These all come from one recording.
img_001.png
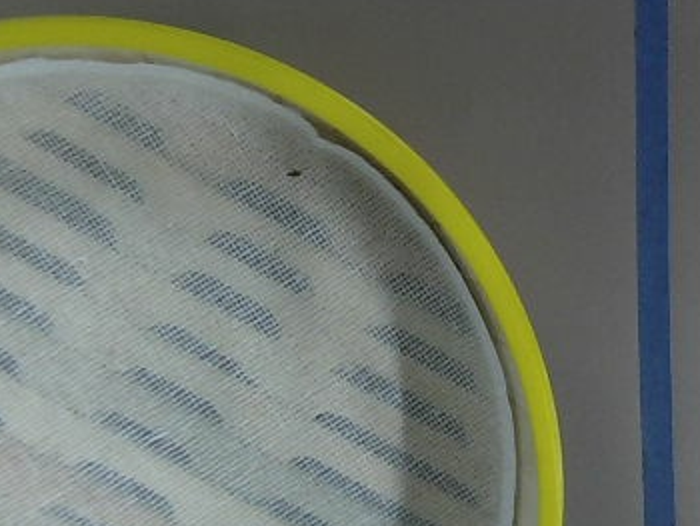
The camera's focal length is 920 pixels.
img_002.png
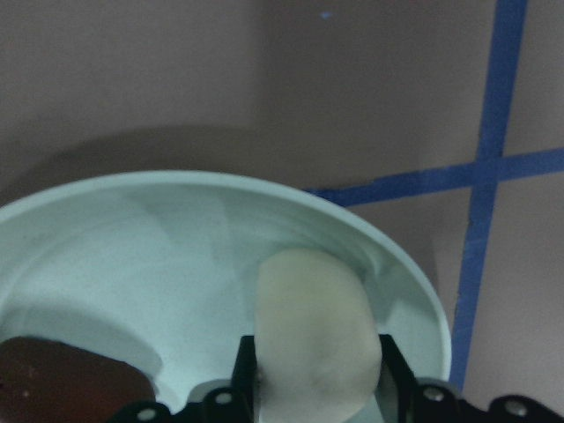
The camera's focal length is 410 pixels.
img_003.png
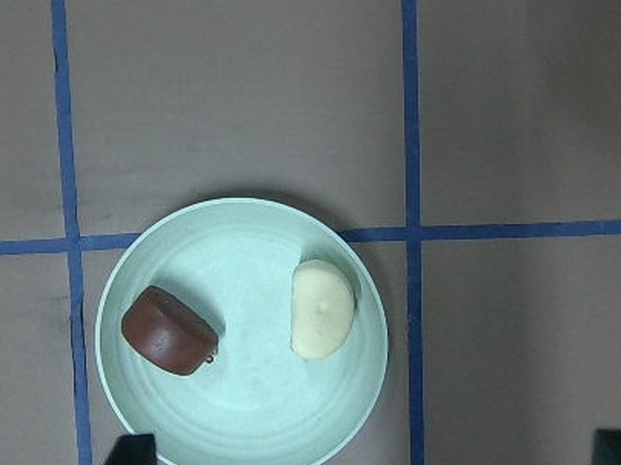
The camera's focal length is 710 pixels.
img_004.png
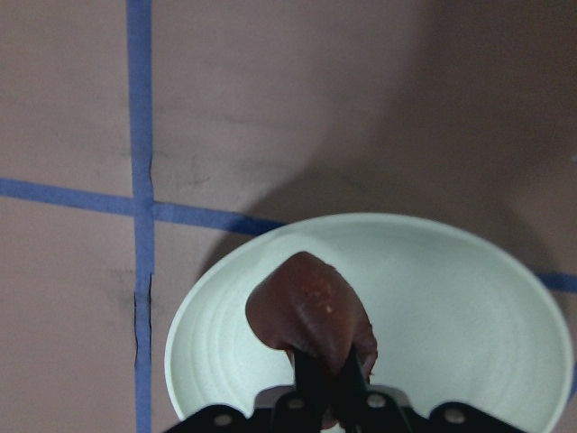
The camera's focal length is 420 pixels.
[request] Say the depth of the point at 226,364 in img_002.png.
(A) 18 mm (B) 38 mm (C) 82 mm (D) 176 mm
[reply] D
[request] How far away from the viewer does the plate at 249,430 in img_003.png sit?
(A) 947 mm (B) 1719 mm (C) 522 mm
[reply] C
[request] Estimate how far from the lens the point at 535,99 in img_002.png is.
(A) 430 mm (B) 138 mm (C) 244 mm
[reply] B
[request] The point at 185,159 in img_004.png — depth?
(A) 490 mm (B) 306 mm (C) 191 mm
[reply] C
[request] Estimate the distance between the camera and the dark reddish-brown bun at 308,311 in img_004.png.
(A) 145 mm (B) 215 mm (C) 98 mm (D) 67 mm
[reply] A
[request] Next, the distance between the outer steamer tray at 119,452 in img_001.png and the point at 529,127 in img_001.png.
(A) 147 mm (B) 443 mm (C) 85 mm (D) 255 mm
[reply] A
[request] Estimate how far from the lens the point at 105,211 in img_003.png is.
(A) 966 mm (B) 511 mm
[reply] B
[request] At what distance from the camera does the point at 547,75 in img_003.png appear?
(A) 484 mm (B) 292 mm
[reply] A
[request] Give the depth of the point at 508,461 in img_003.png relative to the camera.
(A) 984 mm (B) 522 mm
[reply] B
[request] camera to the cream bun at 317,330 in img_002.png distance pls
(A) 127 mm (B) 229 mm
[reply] A
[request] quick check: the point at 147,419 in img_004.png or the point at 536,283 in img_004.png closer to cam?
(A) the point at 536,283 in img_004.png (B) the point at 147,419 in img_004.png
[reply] A
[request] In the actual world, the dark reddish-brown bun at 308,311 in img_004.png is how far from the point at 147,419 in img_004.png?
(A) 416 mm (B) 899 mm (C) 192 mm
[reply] C
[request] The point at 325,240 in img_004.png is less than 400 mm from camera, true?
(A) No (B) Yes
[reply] B
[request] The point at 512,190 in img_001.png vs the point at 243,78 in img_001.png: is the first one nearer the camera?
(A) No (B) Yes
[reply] A
